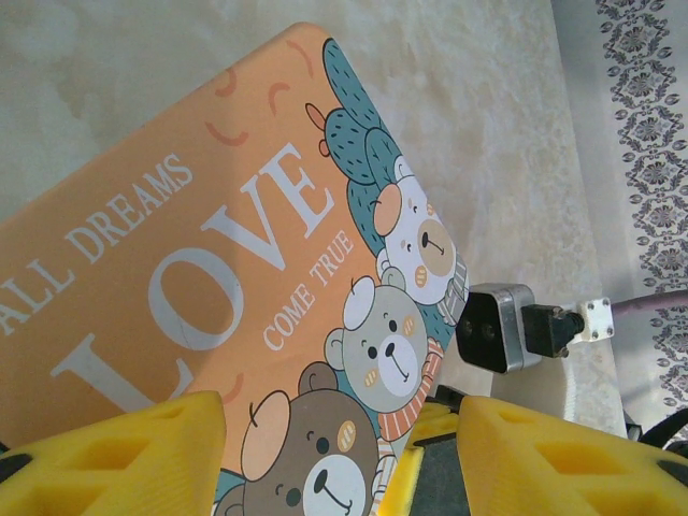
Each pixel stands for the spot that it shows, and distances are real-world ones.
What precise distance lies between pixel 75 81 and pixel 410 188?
130 mm

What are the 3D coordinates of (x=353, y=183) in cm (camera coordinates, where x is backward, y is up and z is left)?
(-14.2, 2.6, -0.5)

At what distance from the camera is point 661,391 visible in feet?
1.989

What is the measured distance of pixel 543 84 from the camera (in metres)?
0.499

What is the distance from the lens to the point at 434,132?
1.049 ft

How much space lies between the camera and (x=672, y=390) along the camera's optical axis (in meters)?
0.598

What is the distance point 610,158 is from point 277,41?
0.621 m

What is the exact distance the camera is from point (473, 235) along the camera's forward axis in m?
0.344

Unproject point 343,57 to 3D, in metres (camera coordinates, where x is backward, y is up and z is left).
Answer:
(-0.145, 0.070, -0.002)

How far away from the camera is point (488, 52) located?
401 mm

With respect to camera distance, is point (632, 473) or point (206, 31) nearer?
point (632, 473)

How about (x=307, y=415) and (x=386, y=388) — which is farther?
(x=386, y=388)

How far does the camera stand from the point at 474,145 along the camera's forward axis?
1.190ft

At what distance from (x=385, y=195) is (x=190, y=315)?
0.084 m

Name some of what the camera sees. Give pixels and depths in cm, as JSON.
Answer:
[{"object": "padlock", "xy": [495, 327], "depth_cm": 20.4}, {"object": "table", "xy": [505, 141], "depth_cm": 40.6}]

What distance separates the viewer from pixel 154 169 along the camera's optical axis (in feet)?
0.316

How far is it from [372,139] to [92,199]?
96 mm

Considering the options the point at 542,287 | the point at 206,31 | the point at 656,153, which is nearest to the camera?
the point at 206,31
